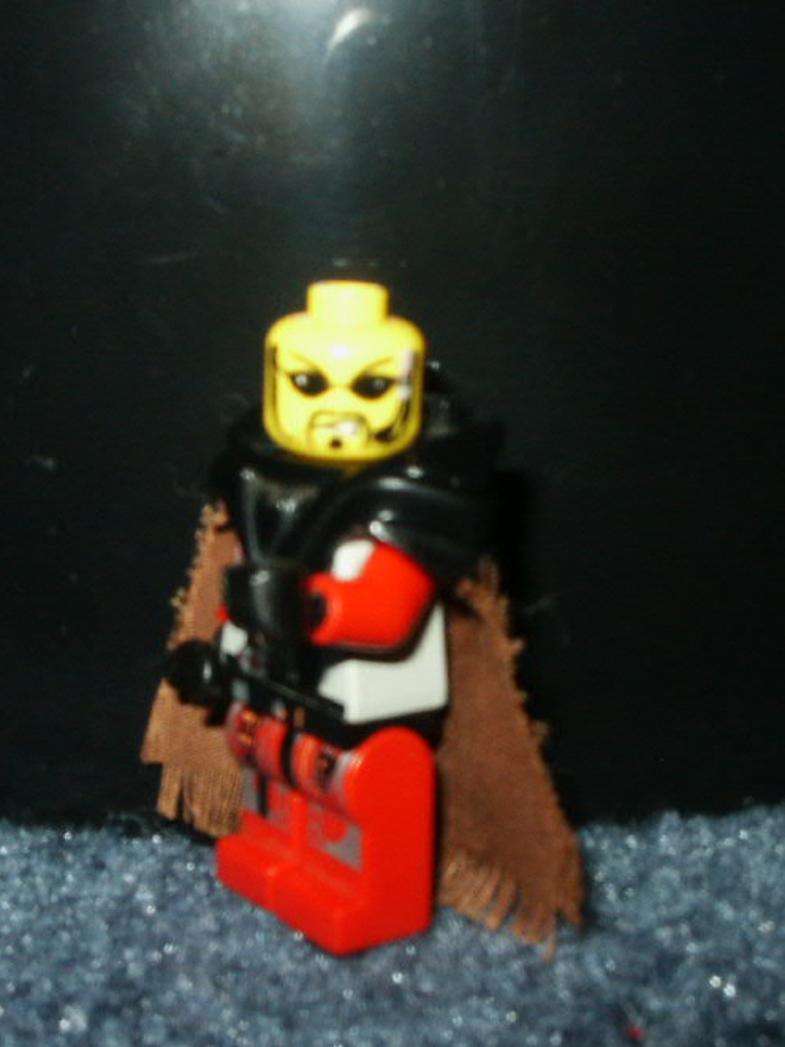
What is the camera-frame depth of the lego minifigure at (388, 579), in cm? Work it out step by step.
Opposite edges: (278, 319), (397, 940)
True span across the view: about 4.2 cm
Apparent span = sqrt((397 - 278)^2 + (940 - 319)^2) = 632 px
Focal length: about 2040 px
Distance from the camera = focal length * true span / apparent span = 2040 * 4.2 / 632 = 13.6 cm
